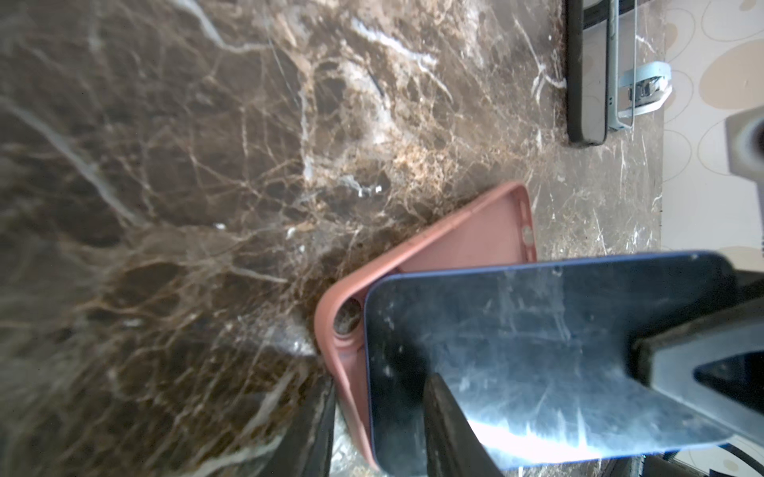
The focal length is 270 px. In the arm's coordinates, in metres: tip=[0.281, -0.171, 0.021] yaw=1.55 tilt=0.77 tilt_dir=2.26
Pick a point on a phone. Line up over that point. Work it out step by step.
Phone: pixel (526, 335)
Spot straight below the gripper: (375, 392)
Offset right in the picture ≈ 0.047 m
Offset up in the picture ≈ 0.017 m
Picture right, in the arm's axes = (cos(yaw), sin(yaw)) = (cos(1.55), sin(1.55)) = (0.021, 1.000)
Picture up, in the arm's axes = (-sin(yaw), cos(yaw)) = (-1.000, 0.021)
Move = offset right · picture right + offset up · picture up = 0.047 · (0.021, 1.000) + 0.017 · (-1.000, 0.021) = (-0.016, 0.047) m
Target = tip + move = (0.281, -0.171) + (-0.016, 0.047) = (0.265, -0.124) m
Length of the move = √((-0.016)² + 0.047²) = 0.050 m
Lined up before the move (within 0.02 m)? 0.050 ≥ 0.02, so no
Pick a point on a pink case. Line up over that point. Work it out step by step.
Pink case: pixel (484, 235)
Spot straight below the gripper: (375, 392)
Offset right in the picture ≈ 0.082 m
Offset up in the picture ≈ 0.052 m
Picture right, in the arm's axes = (cos(yaw), sin(yaw)) = (cos(1.55), sin(1.55)) = (0.021, 1.000)
Picture up, in the arm's axes = (-sin(yaw), cos(yaw)) = (-1.000, 0.021)
Move = offset right · picture right + offset up · picture up = 0.082 · (0.021, 1.000) + 0.052 · (-1.000, 0.021) = (-0.050, 0.083) m
Target = tip + move = (0.281, -0.171) + (-0.050, 0.083) = (0.231, -0.088) m
Length of the move = √((-0.050)² + 0.083²) = 0.097 m
Lined up before the move (within 0.02 m)? 0.097 ≥ 0.02, so no
